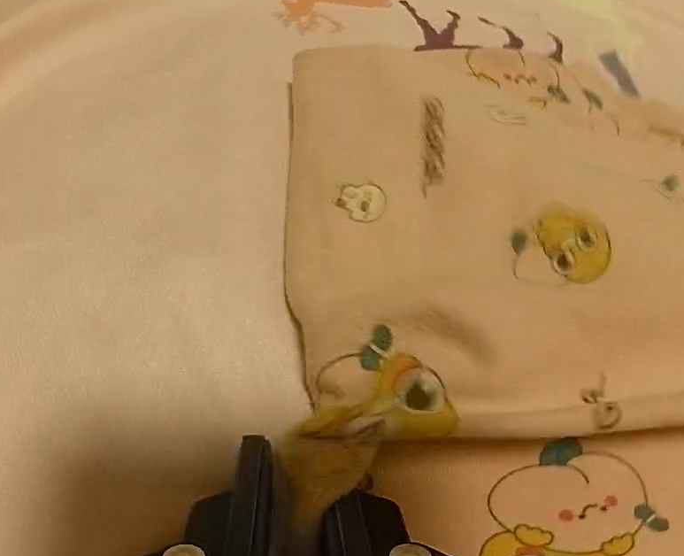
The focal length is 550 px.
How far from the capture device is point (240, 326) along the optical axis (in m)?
0.127

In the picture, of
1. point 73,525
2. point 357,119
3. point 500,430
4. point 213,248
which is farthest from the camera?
point 357,119

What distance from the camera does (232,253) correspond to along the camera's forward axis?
0.459 ft

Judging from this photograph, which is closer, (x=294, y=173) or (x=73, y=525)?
(x=73, y=525)

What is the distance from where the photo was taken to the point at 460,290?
0.140m

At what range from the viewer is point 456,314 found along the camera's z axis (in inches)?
5.35

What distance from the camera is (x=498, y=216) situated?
0.157 metres

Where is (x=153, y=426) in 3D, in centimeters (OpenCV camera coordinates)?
(-4.0, 3.2, 10.9)

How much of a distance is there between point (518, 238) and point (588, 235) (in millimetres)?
25

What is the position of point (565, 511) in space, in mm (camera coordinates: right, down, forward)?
(51, 51, 107)

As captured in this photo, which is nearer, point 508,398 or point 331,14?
point 508,398

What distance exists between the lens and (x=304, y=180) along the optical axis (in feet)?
0.509

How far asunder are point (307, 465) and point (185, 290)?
0.053 metres

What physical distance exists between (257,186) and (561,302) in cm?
9.2

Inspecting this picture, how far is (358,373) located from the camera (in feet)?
0.405

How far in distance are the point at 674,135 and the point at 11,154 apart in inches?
10.15

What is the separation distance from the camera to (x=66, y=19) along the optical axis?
0.200 m

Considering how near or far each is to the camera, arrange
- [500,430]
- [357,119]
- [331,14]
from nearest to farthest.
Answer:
[500,430] → [357,119] → [331,14]

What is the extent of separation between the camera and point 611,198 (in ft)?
0.554

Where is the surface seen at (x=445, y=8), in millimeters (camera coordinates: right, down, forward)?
(53, -133, 243)

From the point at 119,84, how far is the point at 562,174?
6.26 inches

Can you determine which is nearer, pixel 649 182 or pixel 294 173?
pixel 294 173

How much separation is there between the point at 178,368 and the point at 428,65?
0.484ft
